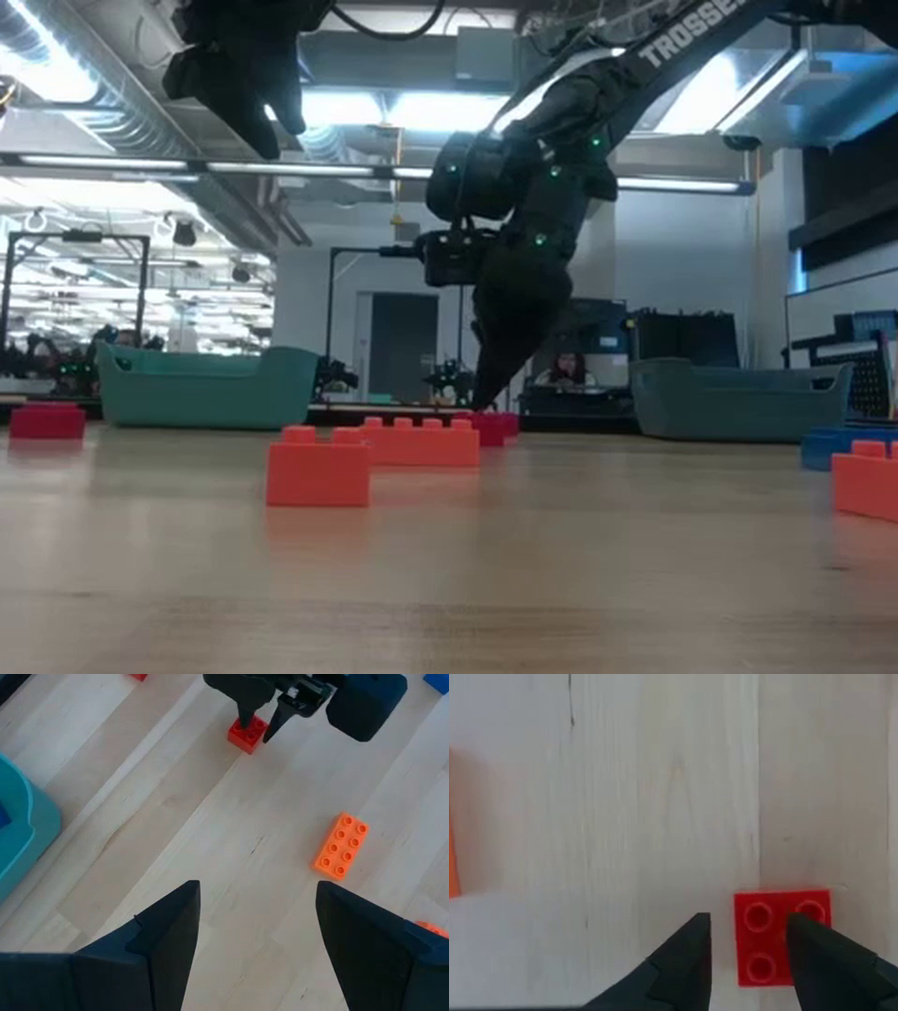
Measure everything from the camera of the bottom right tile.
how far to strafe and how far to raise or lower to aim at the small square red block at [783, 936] That's 1.1 centimeters right and 0.4 centimeters down.
